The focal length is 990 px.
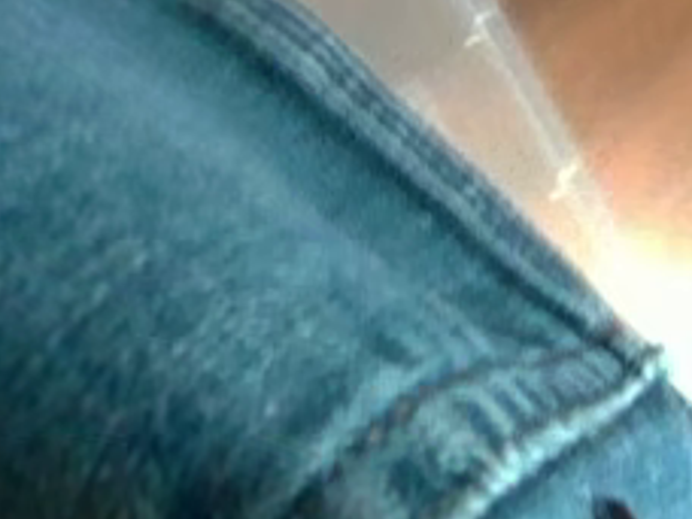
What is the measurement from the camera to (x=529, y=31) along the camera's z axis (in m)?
0.450

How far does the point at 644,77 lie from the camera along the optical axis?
473 millimetres

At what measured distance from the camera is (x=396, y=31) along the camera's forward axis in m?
0.302

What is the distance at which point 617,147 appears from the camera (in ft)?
1.505

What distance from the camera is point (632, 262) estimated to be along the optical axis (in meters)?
0.452

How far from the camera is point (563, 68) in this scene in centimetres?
45.4

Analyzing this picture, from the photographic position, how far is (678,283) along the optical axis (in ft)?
1.507
